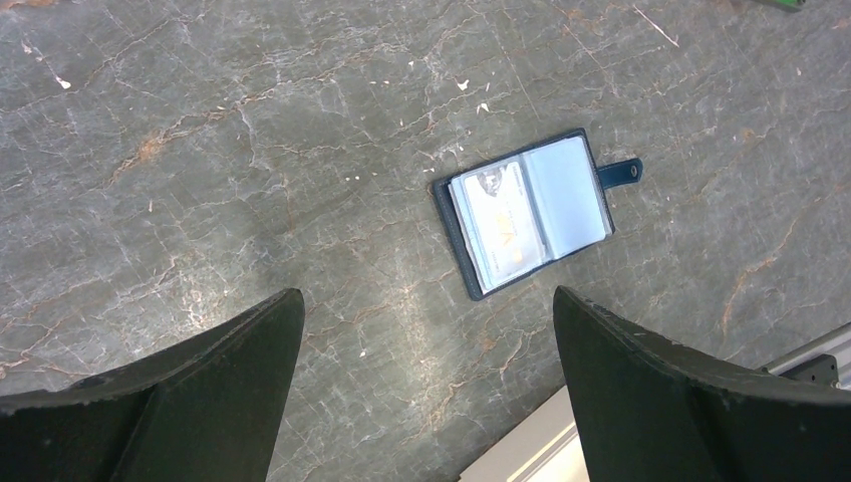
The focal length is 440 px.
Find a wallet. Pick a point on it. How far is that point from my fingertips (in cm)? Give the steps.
Where the fingertips would meet: at (426, 296), depth ≈ 14.9 cm
Wallet: at (521, 206), depth ≈ 36.3 cm
Ahead = object depth − fingertip depth = 36.3 − 14.9 = 21.4 cm
Right of the fingertips ≈ 7.6 cm
Down from the fingertips ≈ -4.9 cm
Total distance = √(ahead² + right² + down²) = √(21.4² + 7.6² + (-4.9)²) = 23.2 cm
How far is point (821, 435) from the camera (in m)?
0.049
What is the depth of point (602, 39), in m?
0.406
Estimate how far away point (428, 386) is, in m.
0.347
